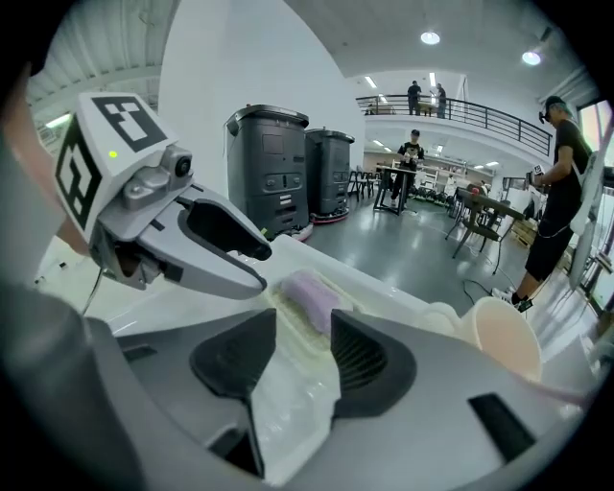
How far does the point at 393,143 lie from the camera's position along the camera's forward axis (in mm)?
4386

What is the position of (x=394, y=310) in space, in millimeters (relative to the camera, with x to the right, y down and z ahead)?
(109, 86, 155)

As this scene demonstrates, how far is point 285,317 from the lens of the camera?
16.0 centimetres

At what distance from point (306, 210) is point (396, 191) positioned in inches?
81.26

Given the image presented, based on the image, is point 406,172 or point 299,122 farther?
point 406,172

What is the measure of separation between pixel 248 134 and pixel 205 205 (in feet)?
2.93

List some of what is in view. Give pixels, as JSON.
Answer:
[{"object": "cup", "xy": [502, 339]}, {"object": "soap", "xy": [310, 293]}]

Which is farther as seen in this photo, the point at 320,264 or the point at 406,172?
the point at 406,172

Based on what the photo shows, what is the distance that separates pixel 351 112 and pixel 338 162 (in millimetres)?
2142

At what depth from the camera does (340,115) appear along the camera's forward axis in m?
2.16

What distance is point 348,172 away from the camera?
5.349 ft

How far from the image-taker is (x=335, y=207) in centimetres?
166.3

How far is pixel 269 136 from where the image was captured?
0.79 m

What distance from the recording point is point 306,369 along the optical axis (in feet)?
0.45

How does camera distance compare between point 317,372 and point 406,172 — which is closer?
point 317,372

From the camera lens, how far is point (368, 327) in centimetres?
6.5

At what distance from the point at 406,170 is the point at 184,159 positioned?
2.56 metres

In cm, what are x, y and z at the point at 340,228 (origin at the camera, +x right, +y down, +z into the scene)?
(36.9, -14.2, 160.2)
